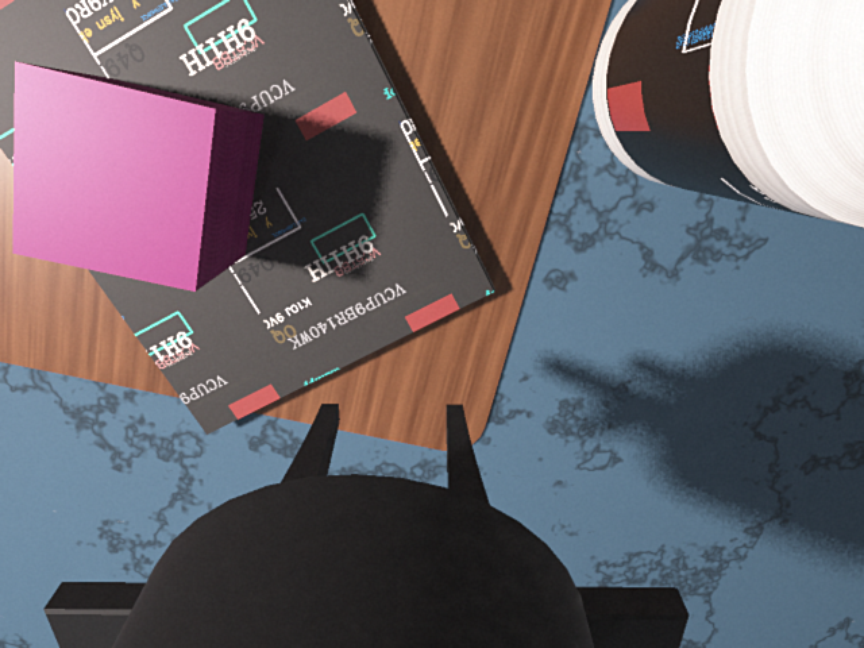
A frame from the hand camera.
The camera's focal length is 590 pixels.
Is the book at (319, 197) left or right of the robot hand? left
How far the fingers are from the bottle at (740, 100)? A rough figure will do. 4in
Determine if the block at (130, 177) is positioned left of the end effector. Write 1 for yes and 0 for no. 1
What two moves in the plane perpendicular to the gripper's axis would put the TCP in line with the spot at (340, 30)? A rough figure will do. left 1in, then up 3in
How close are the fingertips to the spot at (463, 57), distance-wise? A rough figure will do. 5in
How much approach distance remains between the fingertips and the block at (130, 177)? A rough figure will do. 1in
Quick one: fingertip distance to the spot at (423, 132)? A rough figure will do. 4in
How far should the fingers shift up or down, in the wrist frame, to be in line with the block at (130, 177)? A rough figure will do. up 2in
